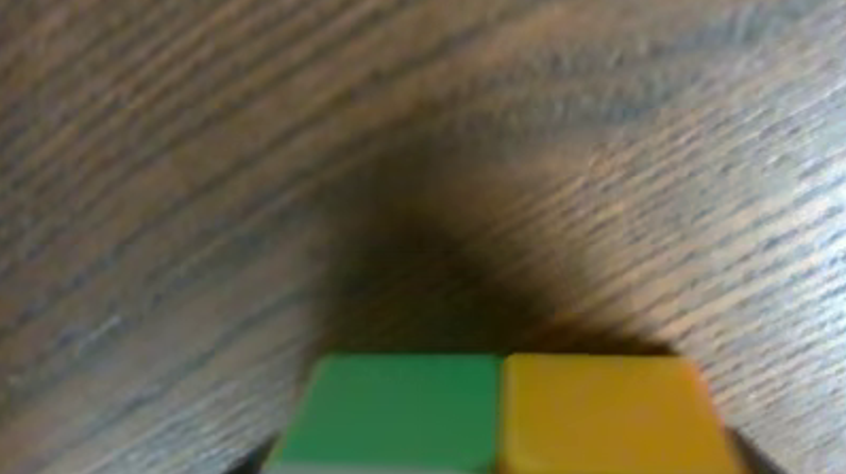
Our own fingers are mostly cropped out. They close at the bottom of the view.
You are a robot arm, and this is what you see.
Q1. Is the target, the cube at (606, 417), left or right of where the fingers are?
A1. right

